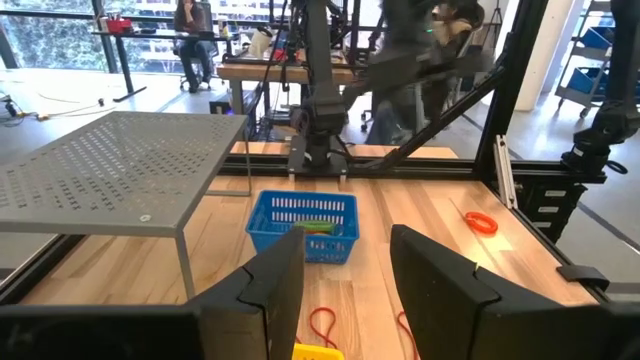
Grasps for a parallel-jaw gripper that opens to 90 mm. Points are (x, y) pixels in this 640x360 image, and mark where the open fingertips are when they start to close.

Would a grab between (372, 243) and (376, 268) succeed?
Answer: No

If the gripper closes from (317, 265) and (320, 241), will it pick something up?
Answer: Yes

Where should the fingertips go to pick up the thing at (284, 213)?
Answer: [[305, 233], [360, 238]]

